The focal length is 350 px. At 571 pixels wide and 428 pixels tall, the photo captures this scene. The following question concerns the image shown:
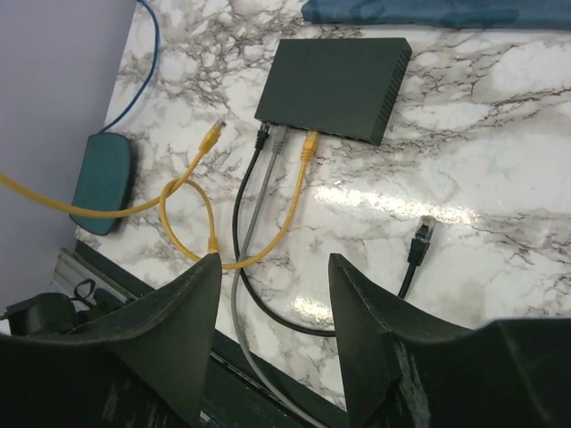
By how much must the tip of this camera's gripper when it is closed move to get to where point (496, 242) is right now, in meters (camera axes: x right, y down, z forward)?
(0.172, 0.001, 0.127)

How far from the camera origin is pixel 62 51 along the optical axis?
65.2 cm

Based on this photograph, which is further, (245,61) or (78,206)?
(78,206)

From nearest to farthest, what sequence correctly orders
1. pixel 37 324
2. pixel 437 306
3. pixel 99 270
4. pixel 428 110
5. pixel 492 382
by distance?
pixel 492 382 < pixel 437 306 < pixel 428 110 < pixel 37 324 < pixel 99 270

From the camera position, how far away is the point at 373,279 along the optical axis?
33.1 centimetres

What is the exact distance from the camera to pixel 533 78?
0.279 metres

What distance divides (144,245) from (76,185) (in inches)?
11.29

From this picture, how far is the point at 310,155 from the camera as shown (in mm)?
380

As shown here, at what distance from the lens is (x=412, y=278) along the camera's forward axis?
31.0 cm

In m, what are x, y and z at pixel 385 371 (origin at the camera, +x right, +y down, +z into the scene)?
(0.018, 0.029, 0.064)

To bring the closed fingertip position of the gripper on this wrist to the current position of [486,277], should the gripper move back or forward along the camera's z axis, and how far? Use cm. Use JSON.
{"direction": "forward", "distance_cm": 12.8}

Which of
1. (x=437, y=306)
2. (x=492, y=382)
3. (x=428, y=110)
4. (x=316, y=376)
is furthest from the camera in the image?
(x=316, y=376)

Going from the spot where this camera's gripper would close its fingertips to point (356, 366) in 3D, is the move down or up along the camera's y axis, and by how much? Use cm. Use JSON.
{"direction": "down", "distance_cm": 2.0}

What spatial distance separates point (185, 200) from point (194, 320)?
43.0 centimetres

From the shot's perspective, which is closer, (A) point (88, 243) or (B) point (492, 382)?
(B) point (492, 382)

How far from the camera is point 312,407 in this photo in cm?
34.8

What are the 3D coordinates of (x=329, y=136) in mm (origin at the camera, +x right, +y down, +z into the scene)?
(46, -86, 383)

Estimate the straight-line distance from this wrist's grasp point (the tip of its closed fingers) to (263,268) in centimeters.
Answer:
26.6

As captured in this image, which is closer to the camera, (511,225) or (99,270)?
(511,225)

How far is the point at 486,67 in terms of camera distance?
0.300 metres

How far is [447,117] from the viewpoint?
0.313 meters

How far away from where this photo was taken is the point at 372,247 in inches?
13.24

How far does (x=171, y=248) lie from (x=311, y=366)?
0.275 m

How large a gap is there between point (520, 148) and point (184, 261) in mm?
416

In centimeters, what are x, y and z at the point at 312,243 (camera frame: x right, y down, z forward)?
(2.7, 3.0, 37.6)

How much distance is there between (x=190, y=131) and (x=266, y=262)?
25.3 cm

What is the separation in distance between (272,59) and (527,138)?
0.310m
